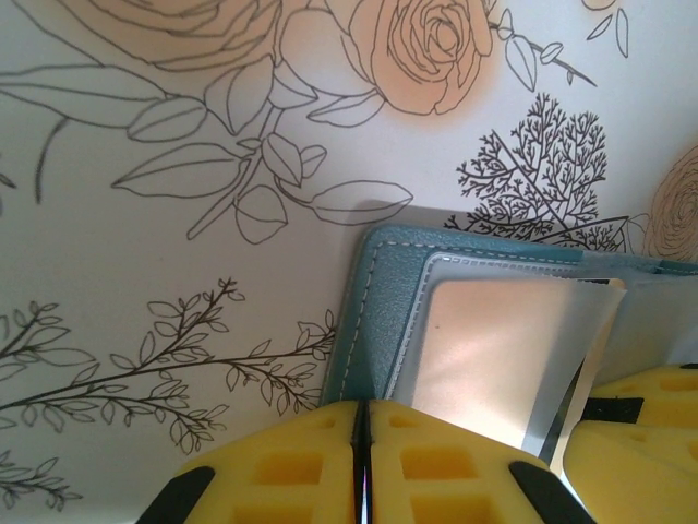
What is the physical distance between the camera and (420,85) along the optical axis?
7.5cm

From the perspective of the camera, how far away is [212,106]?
0.062 m

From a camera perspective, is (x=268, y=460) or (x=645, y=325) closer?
(x=268, y=460)

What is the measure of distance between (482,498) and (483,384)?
50 mm

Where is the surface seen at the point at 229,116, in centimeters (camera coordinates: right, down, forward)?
(-1.8, -2.2, 6.3)

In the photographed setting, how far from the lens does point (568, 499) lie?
54 millimetres

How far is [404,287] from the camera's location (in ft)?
0.280

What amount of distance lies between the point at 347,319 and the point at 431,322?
1.9cm

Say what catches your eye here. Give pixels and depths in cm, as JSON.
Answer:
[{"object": "pale glossy card", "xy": [497, 355], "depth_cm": 10.2}]

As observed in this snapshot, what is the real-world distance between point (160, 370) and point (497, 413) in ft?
0.268

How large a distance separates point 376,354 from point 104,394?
5.0 centimetres

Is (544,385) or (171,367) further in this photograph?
(544,385)

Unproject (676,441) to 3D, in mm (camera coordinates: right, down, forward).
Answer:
(70, 39, 91)

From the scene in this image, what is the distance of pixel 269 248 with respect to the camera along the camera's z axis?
7.3 centimetres

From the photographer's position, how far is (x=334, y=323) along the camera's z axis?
3.33 inches

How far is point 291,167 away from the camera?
0.230ft

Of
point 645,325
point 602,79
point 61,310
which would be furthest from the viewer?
point 645,325

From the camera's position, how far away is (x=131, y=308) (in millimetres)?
67
